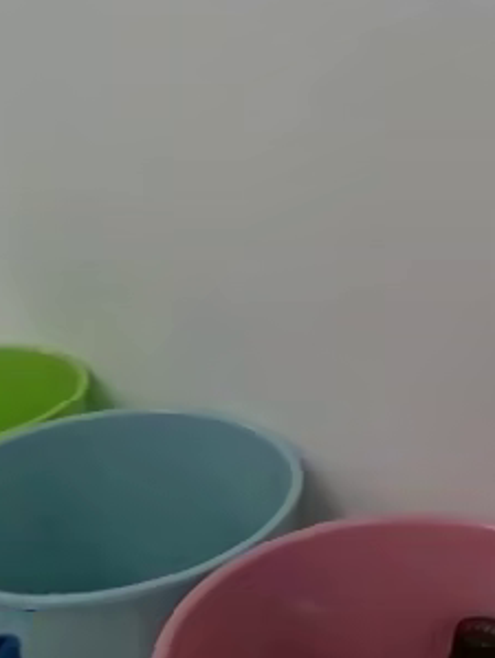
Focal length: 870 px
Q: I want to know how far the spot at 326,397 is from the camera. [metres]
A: 0.384
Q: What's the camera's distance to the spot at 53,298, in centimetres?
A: 53.2
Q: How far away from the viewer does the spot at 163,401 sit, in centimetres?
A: 47.7
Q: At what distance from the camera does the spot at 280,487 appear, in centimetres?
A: 39.0
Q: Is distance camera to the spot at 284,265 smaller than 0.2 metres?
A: no
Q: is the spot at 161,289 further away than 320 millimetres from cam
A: yes
